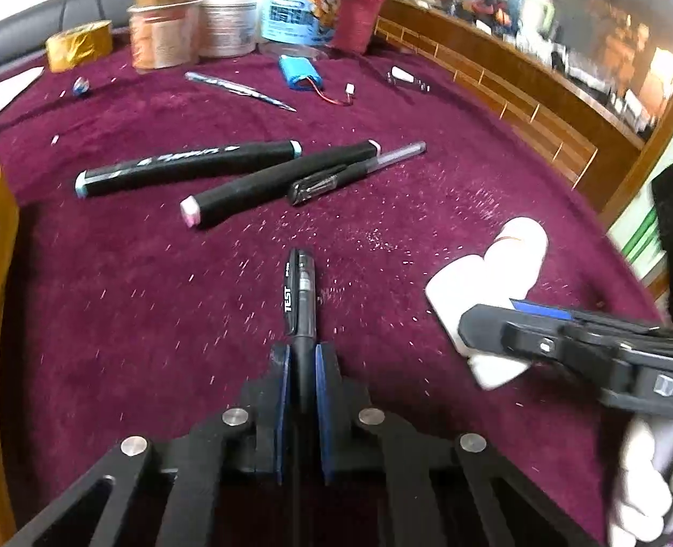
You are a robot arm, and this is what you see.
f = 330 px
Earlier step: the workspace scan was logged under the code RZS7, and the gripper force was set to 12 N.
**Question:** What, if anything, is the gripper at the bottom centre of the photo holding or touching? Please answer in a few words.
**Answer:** A black pen marked "TEST"

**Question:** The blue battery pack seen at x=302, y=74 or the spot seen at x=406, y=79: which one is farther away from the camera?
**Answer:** spot seen at x=406, y=79

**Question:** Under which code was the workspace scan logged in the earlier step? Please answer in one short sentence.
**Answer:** The workspace scan was logged under the code RZS7.

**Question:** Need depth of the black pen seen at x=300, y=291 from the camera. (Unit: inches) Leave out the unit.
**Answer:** 5.6

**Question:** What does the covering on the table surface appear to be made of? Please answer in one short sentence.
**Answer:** The covering appears to be made of a soft, velvet-like fabric.

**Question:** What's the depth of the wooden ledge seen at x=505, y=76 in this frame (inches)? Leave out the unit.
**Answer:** 29.0

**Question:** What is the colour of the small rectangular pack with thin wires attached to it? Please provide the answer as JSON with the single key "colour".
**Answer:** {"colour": "blue"}

